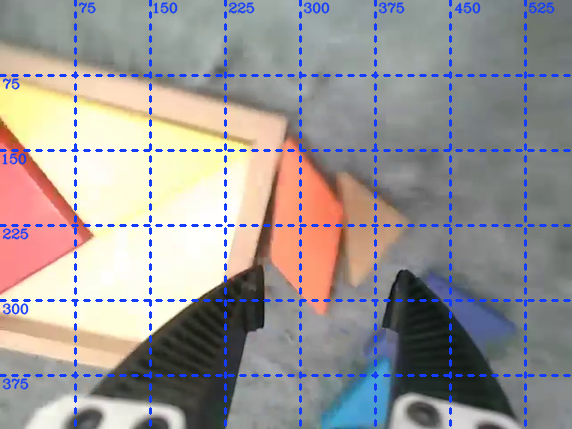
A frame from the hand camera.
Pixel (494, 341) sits 18.6 cm from the camera.
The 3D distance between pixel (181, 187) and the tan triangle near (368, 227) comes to 7.5 cm.
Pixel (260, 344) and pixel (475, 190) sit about 11.4 cm from each other.
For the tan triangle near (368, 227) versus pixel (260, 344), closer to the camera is the tan triangle near (368, 227).
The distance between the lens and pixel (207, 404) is 8.1 cm.
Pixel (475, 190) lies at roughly 16.4 cm from the camera.
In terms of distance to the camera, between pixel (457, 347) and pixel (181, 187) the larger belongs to pixel (181, 187).
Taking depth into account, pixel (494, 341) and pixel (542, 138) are 9.3 cm apart.
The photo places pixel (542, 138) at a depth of 15.7 cm.
